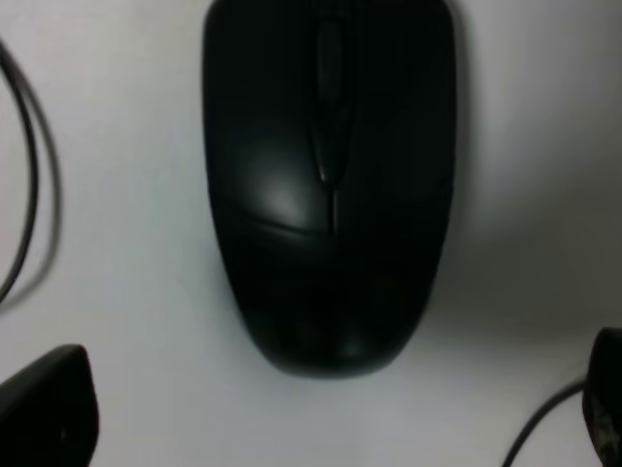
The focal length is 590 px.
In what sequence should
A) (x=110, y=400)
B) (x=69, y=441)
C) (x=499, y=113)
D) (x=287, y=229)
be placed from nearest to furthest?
(x=69, y=441)
(x=287, y=229)
(x=499, y=113)
(x=110, y=400)

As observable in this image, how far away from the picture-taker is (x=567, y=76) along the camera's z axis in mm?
165

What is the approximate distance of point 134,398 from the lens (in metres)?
0.193

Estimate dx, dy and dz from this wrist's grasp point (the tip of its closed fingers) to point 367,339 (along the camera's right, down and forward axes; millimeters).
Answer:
(9, -6, 17)

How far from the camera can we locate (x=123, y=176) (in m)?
0.172

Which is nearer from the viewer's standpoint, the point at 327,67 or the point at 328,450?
the point at 327,67

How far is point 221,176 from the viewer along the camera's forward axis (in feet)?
0.442

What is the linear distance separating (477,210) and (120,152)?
0.106 metres

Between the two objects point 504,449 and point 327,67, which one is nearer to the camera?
point 327,67

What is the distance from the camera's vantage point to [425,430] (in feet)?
0.647

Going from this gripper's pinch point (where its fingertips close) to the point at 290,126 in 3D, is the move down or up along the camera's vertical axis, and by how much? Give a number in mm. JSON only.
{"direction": "up", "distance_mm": 54}

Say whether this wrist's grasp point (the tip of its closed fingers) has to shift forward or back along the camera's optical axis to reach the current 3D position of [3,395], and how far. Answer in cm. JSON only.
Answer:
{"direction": "back", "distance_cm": 2.5}

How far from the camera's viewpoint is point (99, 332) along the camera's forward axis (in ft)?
0.612

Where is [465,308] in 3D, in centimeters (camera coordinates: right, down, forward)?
(4.7, 2.2, 18.5)

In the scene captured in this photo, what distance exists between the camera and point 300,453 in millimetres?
199

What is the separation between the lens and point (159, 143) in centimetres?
17.0

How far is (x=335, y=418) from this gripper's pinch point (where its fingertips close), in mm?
78

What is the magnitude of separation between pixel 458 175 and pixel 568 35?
47 millimetres

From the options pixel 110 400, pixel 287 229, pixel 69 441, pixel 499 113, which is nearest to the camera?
pixel 69 441

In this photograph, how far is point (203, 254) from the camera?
17.9 cm

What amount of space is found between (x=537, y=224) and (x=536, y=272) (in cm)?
1.5

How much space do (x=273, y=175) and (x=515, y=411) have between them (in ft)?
0.400

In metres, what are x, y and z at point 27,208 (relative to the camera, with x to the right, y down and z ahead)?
(-0.085, -0.008, 0.175)

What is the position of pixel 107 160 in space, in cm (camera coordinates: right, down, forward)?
(-6.0, -2.2, 17.1)

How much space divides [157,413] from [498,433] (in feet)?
0.370

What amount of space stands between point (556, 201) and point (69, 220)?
14.4 cm

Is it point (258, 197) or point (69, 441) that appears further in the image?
point (258, 197)
